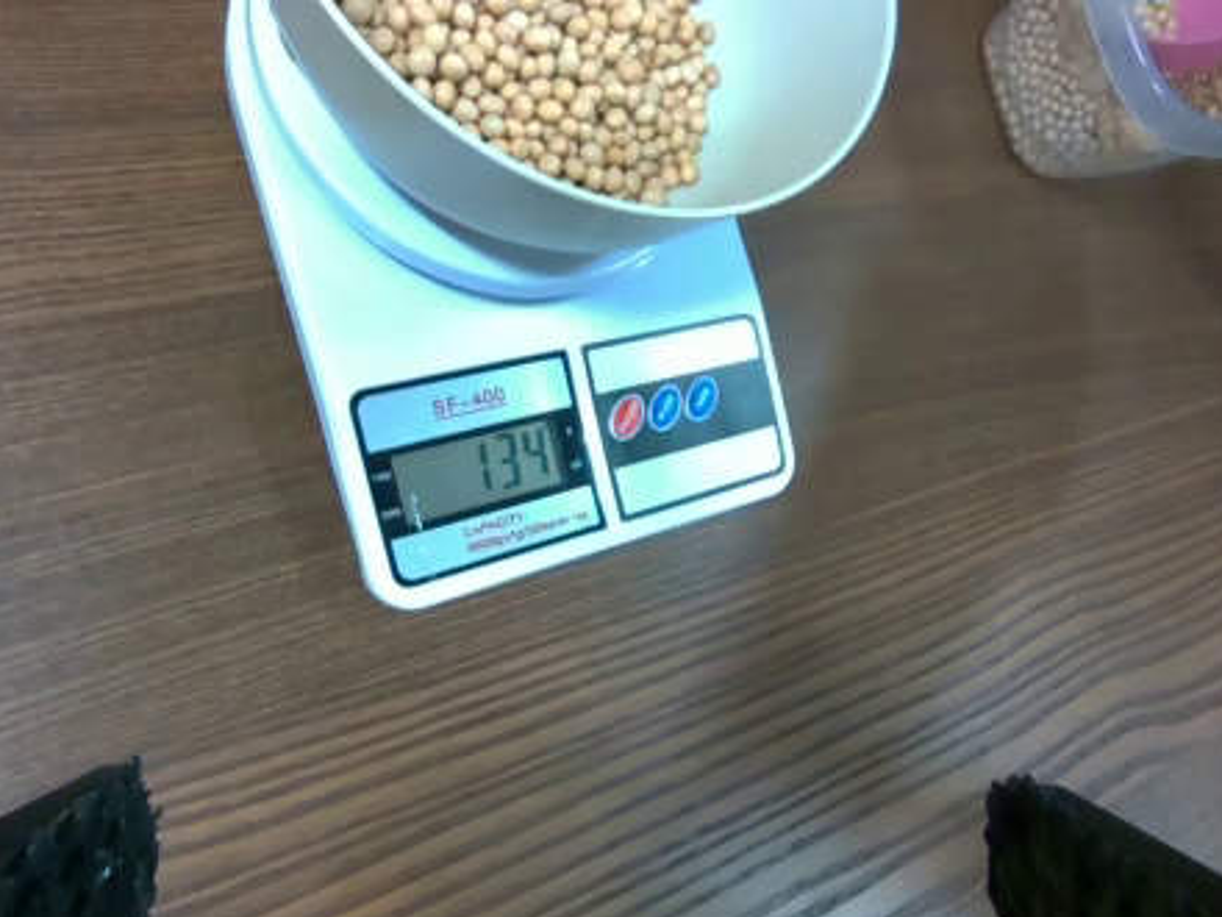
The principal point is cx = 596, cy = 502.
Assuming the axes x right, y down, z forward, what is the location of the grey display in cm relative to the camera?
Answer:
(-2.9, -1.0, 26.2)
